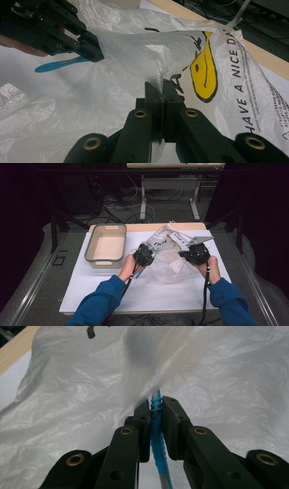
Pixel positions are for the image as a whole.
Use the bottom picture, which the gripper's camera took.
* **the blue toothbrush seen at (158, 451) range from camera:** 9.6 cm.
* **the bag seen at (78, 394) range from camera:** 21.9 cm.
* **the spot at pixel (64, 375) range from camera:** 23.4 cm.
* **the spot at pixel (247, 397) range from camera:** 18.5 cm.
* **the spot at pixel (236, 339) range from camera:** 21.7 cm.
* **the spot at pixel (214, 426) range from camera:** 17.6 cm.
